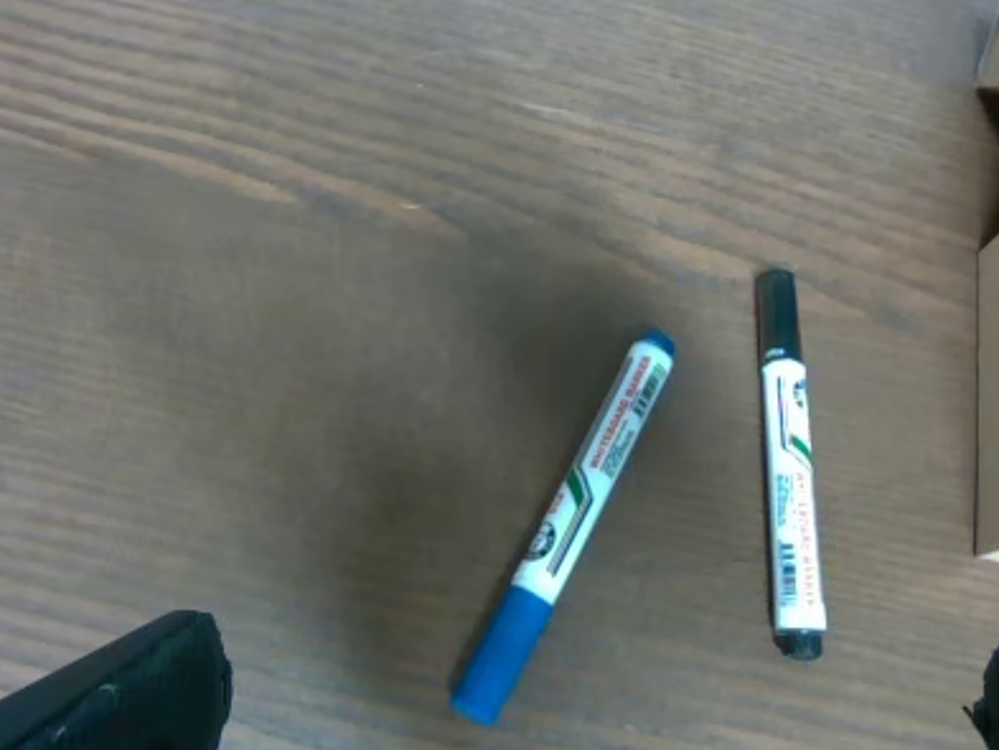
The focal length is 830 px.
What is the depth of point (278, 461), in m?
0.266
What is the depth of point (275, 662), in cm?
24.3
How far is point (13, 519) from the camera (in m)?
0.245
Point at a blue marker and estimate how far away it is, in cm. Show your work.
Location: (502, 657)
Endpoints: (470, 717), (663, 336)
Size in pixels = sqrt((663 - 470)^2 + (717 - 336)^2) = 427 px
Real size: about 13.7 cm
Depth = focal length * real size / size in pixels = 830 * 13.7 / 427 = 26.6 cm
